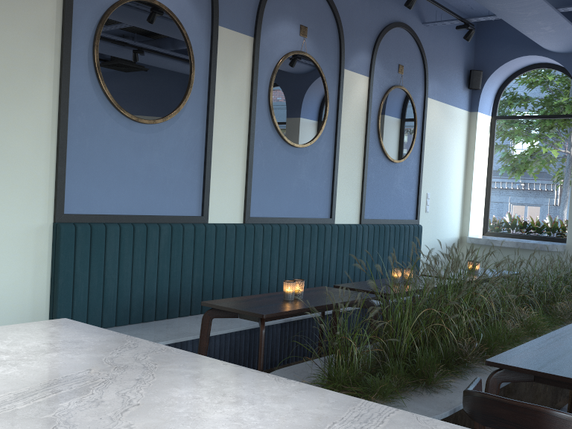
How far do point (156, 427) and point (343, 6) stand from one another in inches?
238

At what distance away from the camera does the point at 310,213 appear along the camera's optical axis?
6241 mm

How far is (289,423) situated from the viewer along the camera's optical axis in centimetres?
91

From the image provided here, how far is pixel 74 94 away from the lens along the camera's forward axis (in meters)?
4.25

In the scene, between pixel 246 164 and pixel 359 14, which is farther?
pixel 359 14

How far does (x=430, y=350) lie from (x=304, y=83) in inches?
131

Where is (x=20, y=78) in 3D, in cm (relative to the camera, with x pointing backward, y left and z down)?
(-397, 155, -79)

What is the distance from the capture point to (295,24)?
5.88 metres

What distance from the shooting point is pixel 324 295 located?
4.41 metres

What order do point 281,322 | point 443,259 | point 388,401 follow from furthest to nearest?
point 443,259 > point 281,322 > point 388,401

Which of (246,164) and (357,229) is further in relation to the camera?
(357,229)

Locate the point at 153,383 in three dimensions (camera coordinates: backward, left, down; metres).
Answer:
(-1.07, 0.21, 0.27)

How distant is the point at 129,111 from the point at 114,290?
122 centimetres

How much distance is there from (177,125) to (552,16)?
4252mm

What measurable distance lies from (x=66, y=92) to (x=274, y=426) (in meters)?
3.69

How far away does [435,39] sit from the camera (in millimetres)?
7940

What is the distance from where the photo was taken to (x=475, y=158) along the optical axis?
8852 millimetres

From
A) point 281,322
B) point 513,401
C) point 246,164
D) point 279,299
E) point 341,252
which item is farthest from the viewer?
point 341,252

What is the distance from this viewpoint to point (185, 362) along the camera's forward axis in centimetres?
121

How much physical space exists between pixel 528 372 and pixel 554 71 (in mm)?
6990

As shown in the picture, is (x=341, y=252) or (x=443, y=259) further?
(x=443, y=259)

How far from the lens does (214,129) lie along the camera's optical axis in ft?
17.1

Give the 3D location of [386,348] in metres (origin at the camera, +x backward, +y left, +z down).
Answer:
(-3.56, -0.55, 0.73)
